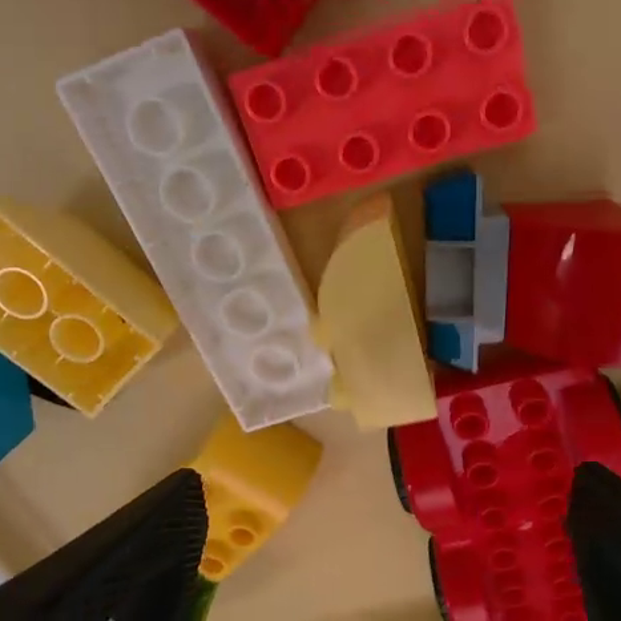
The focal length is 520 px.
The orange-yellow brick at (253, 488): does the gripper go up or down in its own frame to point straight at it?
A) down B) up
A
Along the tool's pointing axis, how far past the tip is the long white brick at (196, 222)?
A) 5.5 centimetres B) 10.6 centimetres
A
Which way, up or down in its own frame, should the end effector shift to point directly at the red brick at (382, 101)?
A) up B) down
A
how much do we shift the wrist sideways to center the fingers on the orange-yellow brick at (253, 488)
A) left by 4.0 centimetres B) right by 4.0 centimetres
A
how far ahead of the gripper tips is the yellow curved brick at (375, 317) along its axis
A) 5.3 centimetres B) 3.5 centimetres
B
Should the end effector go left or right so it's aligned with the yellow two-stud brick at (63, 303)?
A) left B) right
A
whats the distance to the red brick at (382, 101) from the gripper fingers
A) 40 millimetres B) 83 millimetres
B
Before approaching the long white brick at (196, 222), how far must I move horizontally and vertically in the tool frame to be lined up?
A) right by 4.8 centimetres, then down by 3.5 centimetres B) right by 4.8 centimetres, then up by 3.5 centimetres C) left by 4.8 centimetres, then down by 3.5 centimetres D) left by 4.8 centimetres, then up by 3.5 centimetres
D
